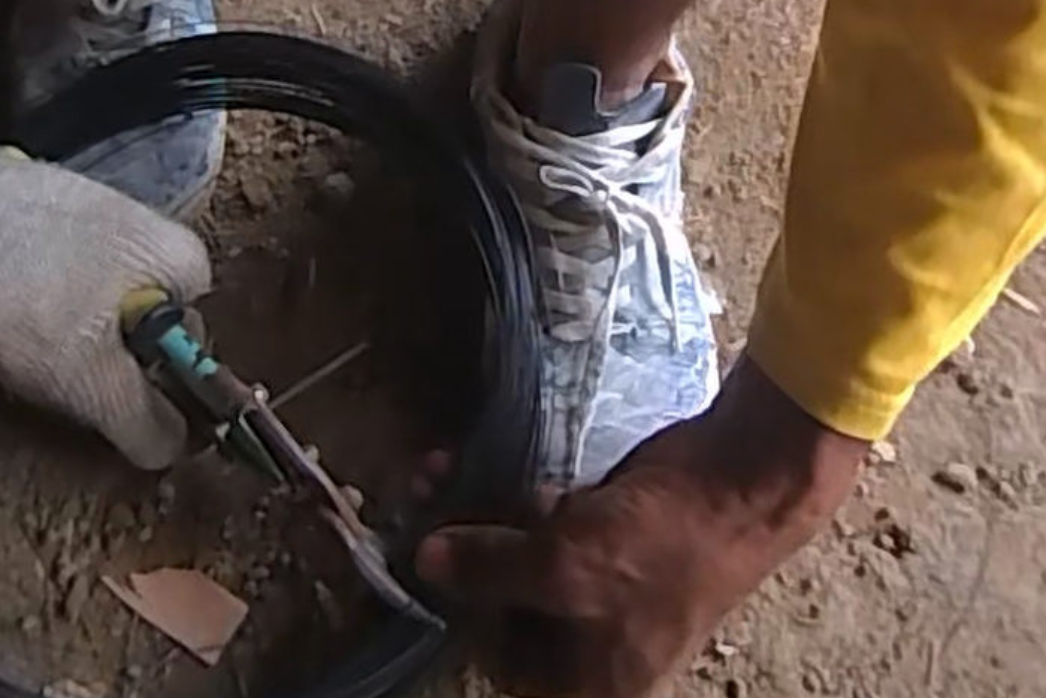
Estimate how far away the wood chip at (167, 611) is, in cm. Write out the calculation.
Endpoints: (104, 577), (218, 659)
True span ≈ 5.9 cm
Span in the image = sqrt((218 - 104)^2 + (659 - 577)^2) = 140 px
Focal length ≈ 1060 px
Distance from the camera = focal length * true span / span in the image = 1060 * 5.9 / 140 = 44.7 cm
